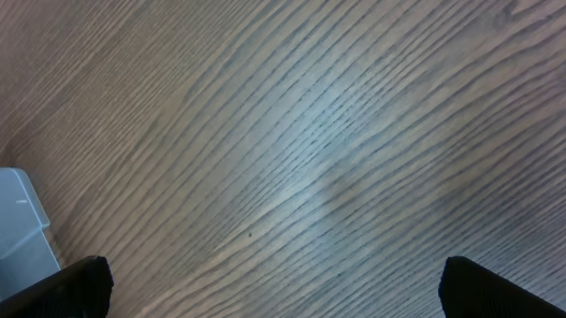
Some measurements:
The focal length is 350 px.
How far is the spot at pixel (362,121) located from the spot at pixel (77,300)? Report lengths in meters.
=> Approx. 0.208 metres.
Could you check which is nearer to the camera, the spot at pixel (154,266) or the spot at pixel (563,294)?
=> The spot at pixel (563,294).
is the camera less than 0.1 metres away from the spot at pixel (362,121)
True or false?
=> False.
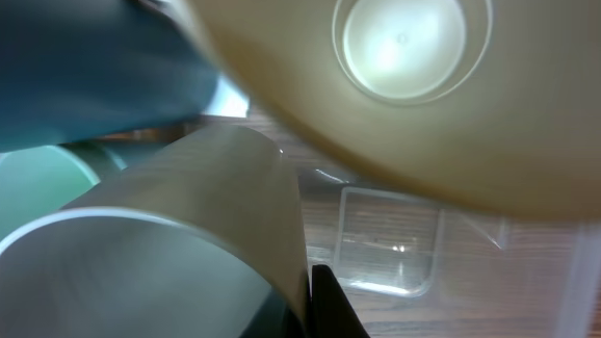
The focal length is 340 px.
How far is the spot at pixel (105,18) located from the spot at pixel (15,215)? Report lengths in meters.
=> Approx. 0.123 metres.
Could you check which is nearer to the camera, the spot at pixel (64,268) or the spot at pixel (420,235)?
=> The spot at pixel (64,268).
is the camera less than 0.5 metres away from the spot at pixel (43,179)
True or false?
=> True.
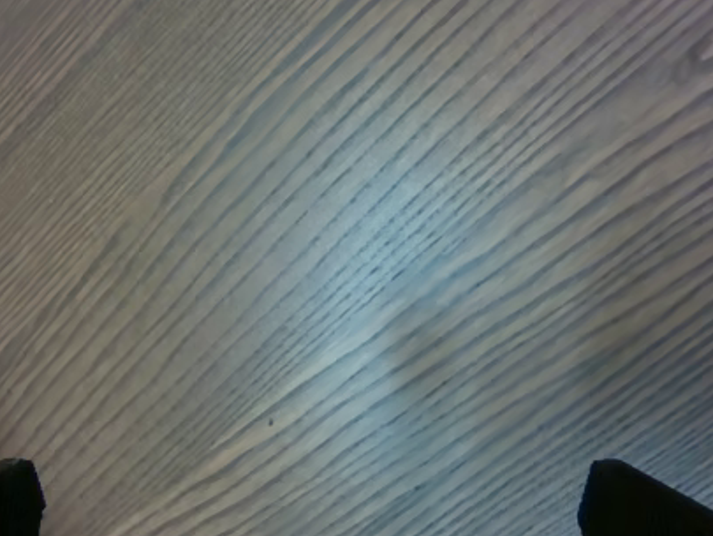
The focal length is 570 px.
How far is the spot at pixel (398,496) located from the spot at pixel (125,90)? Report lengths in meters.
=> Approx. 0.243 metres.
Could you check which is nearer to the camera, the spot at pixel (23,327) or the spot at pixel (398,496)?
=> The spot at pixel (398,496).
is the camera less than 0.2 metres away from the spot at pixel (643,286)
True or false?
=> False.
